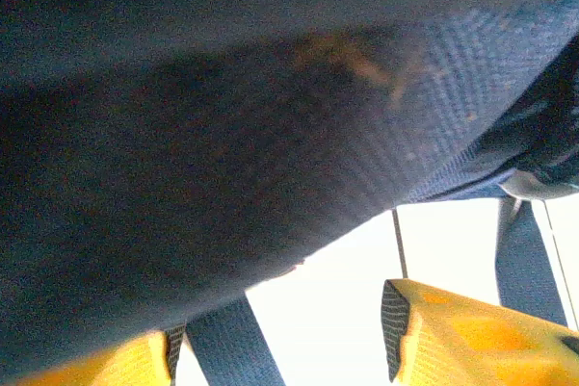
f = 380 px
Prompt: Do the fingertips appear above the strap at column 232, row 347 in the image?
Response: Yes

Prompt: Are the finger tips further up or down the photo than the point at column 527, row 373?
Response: Up

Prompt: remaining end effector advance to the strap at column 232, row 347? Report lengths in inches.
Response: 0.8 inches

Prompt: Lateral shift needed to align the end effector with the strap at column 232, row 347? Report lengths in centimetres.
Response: Left: 1.7 centimetres

